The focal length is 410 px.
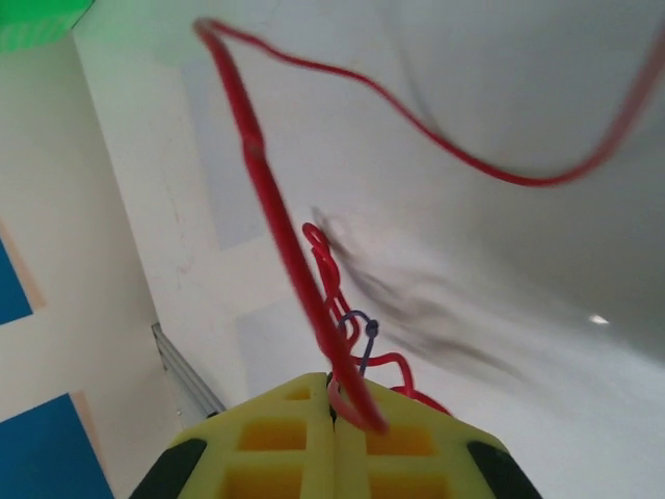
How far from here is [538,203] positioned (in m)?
0.091

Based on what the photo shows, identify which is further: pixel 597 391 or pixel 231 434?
pixel 597 391

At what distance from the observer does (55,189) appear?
0.477 meters

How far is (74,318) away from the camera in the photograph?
52.3 cm

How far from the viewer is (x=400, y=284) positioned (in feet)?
0.449

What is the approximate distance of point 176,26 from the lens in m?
0.212

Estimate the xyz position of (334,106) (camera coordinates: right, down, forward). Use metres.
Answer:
(0.001, -0.047, 0.135)

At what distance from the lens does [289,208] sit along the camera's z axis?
0.179 metres

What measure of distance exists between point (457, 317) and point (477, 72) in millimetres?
67

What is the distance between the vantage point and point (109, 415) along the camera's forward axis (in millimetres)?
585

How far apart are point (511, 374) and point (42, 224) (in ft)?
1.769

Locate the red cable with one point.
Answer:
(273, 202)

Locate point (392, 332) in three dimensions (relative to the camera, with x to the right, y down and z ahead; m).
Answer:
(0.022, 0.030, 0.148)

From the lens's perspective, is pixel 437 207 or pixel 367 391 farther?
pixel 437 207

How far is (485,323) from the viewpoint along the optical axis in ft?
0.372

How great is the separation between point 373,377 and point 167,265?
11.55 inches

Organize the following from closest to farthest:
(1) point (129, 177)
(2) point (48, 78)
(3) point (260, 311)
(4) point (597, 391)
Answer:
(4) point (597, 391) → (3) point (260, 311) → (1) point (129, 177) → (2) point (48, 78)

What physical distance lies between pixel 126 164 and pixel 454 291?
1.272ft
